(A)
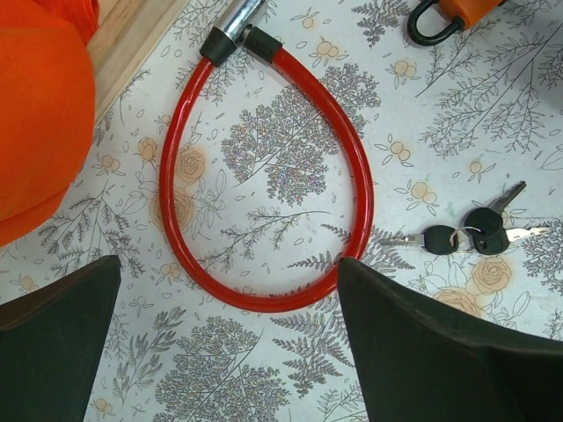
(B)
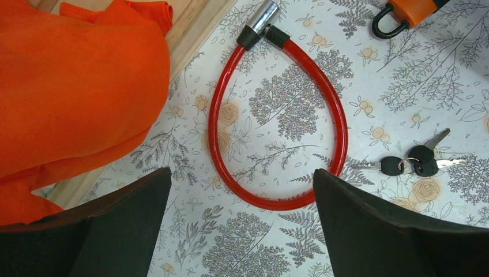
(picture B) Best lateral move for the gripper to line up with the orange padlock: right.
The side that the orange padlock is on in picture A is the right.
